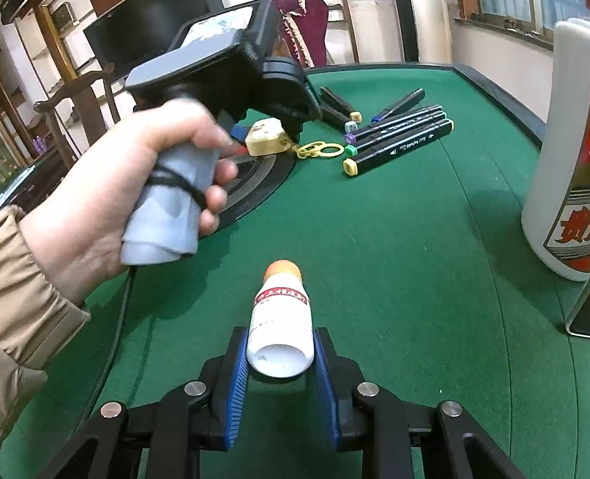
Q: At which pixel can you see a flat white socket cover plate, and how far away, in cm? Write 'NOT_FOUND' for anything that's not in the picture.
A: NOT_FOUND
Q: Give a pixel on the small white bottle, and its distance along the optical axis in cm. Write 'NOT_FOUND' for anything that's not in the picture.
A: 281,321, 10.5cm
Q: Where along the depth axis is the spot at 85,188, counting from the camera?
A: around 9.4cm
